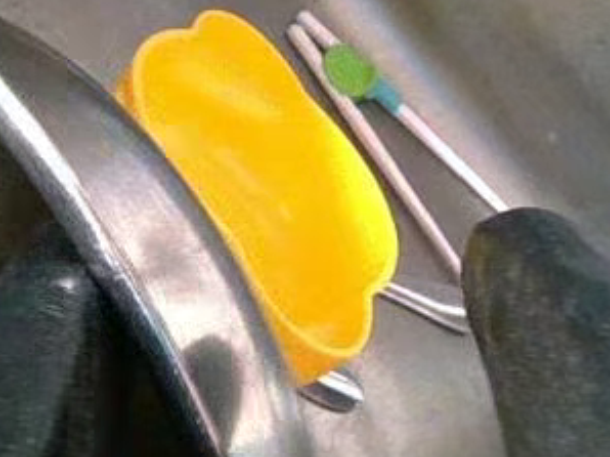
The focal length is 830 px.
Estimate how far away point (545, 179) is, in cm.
35.5
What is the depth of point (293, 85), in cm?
29.3
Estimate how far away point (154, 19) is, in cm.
32.2
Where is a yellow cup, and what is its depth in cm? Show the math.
Pixel: (275, 181)
Edge pixels: (180, 30), (369, 334)
Size in pixels = √((369 − 180)² + (334 − 30)²) = 358 px
True size ≈ 11.6 cm
Distance = focal length × true size ÷ size in pixels = 830 × 11.6 ÷ 358 = 26.9 cm
